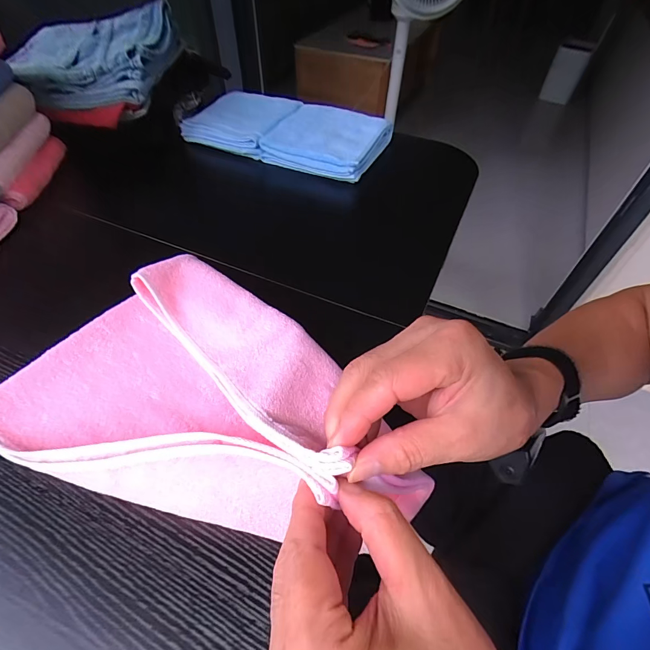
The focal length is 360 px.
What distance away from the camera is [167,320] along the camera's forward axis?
36.6 cm

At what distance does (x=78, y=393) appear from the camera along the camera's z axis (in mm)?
324

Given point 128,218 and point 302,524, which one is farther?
point 128,218

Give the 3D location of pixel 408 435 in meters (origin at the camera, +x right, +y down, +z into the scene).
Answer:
(0.044, 0.059, 0.191)

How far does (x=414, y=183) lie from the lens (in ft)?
2.210

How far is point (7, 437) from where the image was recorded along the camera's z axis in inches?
11.46

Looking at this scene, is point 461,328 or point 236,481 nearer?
point 461,328

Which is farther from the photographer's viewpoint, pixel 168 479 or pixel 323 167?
pixel 323 167

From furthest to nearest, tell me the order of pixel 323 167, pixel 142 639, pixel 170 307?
pixel 323 167 → pixel 170 307 → pixel 142 639

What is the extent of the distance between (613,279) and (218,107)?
0.985 metres

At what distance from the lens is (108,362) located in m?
0.347

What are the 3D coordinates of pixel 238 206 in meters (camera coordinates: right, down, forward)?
(-0.180, -0.247, 0.751)

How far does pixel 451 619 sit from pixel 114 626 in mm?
220

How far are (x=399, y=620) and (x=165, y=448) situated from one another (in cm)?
17.1

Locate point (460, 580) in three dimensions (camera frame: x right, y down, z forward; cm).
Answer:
(14.0, 26.4, 37.5)

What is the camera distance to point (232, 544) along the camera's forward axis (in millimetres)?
260

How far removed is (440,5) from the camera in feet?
3.753

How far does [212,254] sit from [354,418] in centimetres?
77.7

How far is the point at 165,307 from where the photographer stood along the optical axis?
36.3 centimetres

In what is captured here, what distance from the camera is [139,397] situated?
32.4 centimetres

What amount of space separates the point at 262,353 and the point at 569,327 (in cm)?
27.9

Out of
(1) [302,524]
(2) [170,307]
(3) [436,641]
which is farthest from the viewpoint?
(2) [170,307]

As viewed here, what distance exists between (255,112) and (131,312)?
1.520 ft
